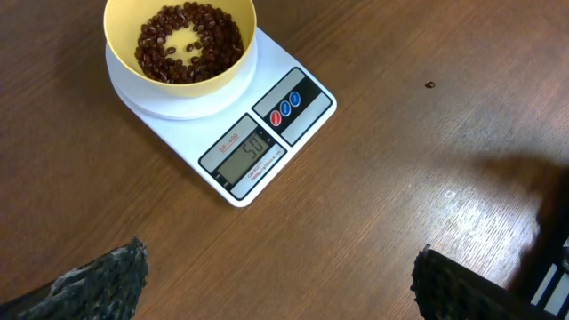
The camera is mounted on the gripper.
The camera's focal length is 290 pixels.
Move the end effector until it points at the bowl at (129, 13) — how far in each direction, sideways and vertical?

Shift 132 mm to the left and 77 mm up.

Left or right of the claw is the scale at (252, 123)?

I'd say left.

